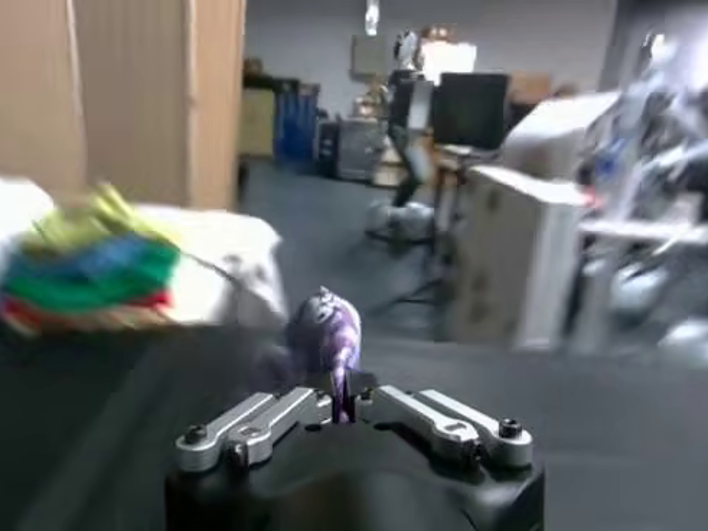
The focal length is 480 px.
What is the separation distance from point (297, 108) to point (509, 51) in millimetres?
3210

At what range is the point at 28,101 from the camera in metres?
1.828

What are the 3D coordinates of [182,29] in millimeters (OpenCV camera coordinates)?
(-687, -942, 1842)

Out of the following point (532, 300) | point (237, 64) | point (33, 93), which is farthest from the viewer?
point (237, 64)

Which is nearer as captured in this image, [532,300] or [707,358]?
[532,300]

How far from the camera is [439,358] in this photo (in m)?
0.621

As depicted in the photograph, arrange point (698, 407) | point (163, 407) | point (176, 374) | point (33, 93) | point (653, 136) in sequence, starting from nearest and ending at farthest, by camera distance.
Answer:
point (163, 407)
point (176, 374)
point (698, 407)
point (33, 93)
point (653, 136)

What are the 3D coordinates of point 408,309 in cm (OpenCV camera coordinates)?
(29.8, 24.4, 266.2)

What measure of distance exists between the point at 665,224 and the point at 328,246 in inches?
96.03

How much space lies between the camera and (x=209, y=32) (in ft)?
6.559

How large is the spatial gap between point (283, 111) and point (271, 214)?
3686 millimetres

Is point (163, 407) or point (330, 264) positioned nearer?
point (163, 407)

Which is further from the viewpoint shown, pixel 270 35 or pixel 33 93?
pixel 270 35

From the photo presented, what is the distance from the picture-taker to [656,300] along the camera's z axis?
2.916m

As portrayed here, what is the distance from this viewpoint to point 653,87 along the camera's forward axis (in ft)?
8.743

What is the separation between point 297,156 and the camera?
7.686 meters

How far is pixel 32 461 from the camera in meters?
0.387

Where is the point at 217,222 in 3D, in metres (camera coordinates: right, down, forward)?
(-0.326, -0.101, 1.104)

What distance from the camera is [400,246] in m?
3.803

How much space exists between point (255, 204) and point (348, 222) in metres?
1.003

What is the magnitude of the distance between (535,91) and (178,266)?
7423mm

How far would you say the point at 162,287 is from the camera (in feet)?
2.079

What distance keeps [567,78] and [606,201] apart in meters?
6.552
